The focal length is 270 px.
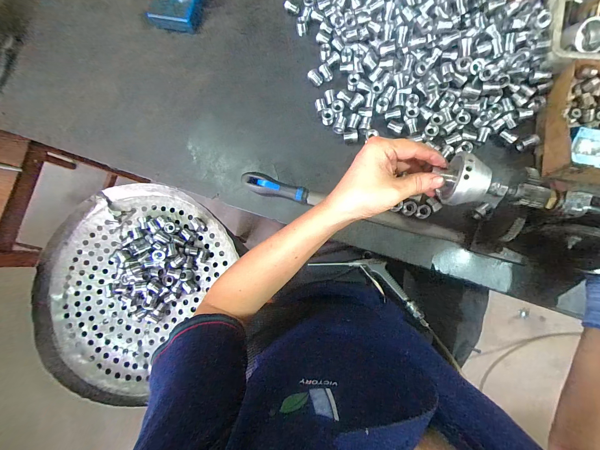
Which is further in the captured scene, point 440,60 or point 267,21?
point 267,21

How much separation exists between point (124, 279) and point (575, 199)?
659 mm

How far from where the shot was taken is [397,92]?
0.449 m

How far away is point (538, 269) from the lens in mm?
408

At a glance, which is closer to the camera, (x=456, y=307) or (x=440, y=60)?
(x=440, y=60)

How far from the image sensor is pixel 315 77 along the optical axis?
0.472 meters

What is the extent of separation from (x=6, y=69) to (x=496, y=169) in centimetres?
96.0

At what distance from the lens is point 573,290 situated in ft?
1.319

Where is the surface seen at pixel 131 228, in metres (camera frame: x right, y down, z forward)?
(-0.336, 0.007, 0.542)

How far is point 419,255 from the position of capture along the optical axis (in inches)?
16.86

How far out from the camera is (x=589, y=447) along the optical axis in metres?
0.311

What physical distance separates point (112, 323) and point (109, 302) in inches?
1.58

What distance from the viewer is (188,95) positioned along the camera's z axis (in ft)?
1.695

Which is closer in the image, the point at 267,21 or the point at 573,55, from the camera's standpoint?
the point at 573,55

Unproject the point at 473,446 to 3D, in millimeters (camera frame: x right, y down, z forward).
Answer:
(124, 159, 195)

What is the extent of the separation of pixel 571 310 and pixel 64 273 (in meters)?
0.858

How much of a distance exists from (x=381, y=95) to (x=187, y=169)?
0.358m

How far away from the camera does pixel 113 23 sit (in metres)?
0.560

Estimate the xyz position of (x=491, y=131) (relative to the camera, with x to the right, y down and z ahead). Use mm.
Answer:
(300, -146, 425)

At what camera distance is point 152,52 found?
1.761 ft

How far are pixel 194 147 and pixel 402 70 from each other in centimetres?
38.3
